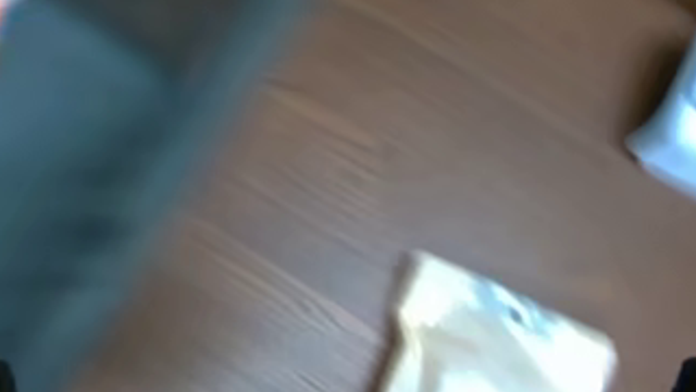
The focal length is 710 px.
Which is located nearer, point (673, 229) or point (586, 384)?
point (586, 384)

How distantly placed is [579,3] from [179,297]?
1.347 ft

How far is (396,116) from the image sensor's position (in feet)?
1.811

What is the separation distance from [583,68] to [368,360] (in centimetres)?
30.1

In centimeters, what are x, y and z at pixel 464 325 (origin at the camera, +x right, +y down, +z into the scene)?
(8.2, 9.1, 51.4)

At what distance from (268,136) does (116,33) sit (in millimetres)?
131

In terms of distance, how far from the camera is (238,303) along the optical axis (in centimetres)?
50.5

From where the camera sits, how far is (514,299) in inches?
20.67

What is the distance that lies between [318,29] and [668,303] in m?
0.353

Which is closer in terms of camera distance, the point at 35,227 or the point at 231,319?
the point at 35,227

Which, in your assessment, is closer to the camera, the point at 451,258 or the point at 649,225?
the point at 451,258

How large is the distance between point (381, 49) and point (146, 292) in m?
0.256

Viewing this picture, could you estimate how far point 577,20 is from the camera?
23.64 inches

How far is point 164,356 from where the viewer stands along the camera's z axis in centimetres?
48.9

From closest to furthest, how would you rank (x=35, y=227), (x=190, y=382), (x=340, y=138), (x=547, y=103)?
(x=35, y=227) < (x=190, y=382) < (x=340, y=138) < (x=547, y=103)

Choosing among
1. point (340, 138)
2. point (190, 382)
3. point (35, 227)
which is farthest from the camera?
point (340, 138)

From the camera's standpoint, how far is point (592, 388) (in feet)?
1.707

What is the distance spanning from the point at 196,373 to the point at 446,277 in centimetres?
18.7

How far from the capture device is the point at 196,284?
0.501 m

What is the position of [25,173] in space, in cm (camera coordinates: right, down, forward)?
(-21.2, -1.5, 45.7)

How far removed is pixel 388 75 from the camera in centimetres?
55.6

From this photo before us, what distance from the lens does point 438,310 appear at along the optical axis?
513 millimetres

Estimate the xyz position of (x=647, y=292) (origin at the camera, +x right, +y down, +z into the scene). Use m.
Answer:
(0.237, 0.076, 0.572)
